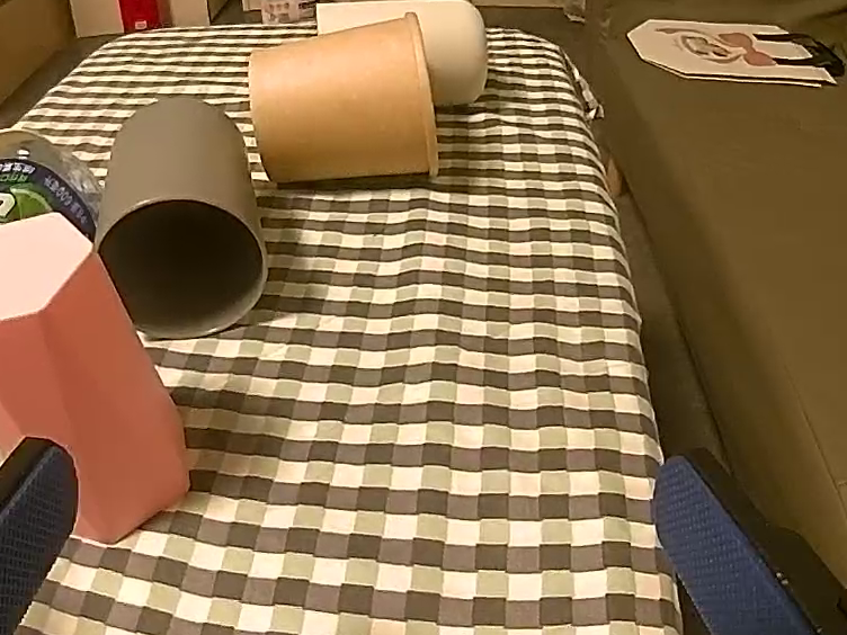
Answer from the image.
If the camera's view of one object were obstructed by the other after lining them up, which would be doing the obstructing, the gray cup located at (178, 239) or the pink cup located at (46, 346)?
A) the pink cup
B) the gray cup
A
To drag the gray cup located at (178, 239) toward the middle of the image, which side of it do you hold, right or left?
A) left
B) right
B
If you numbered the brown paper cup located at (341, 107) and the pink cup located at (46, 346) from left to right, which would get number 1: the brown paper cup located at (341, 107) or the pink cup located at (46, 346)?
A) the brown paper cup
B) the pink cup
B
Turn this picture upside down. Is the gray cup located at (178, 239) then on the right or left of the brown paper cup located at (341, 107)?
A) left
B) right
B
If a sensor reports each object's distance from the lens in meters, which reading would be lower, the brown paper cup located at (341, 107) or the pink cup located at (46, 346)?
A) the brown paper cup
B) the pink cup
B
